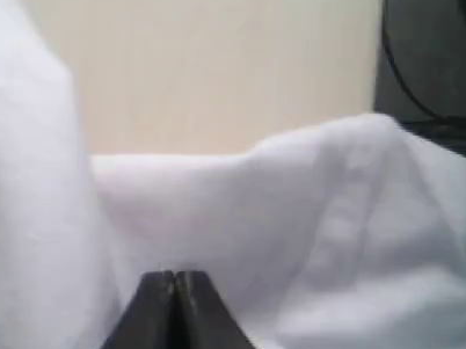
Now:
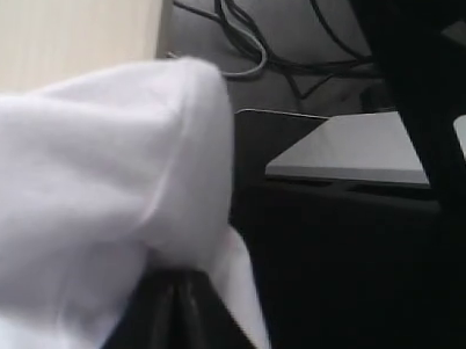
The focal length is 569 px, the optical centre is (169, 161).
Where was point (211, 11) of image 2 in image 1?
hidden
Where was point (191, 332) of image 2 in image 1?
on the gripper
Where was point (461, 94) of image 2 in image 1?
out of view
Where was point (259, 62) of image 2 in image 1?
hidden
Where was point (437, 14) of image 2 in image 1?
out of view
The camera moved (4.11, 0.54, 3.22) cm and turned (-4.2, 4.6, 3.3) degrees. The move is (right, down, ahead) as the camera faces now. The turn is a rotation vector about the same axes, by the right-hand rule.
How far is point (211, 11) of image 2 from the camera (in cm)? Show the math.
Same point in image 1: hidden, so can't triangulate
Estimated depth ≈ 86.0 cm
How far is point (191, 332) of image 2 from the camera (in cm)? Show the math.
Same point in image 1: it moves with the camera, so can't triangulate
Estimated depth ≈ 9.0 cm
